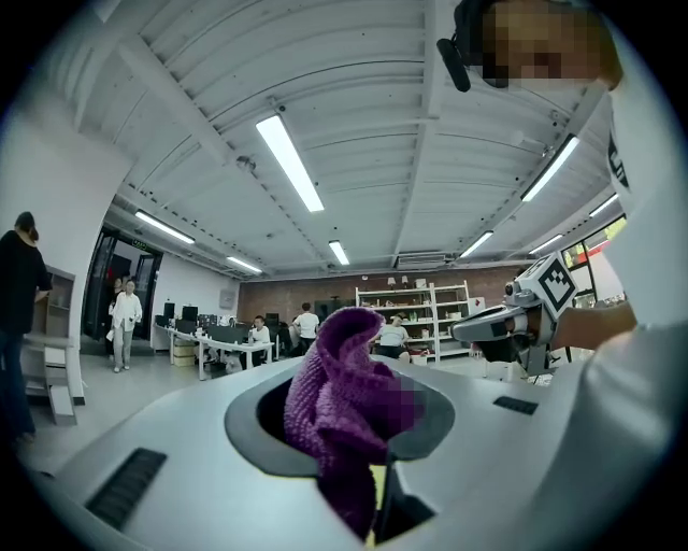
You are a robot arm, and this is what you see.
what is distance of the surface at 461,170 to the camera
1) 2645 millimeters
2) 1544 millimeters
2
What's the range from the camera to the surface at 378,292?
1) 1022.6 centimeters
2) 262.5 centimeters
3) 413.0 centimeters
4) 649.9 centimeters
3
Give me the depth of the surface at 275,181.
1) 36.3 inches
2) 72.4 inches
2
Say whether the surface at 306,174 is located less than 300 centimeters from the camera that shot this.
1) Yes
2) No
1
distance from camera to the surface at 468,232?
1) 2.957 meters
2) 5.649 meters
1
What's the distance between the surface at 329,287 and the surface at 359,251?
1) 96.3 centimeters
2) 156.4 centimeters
2
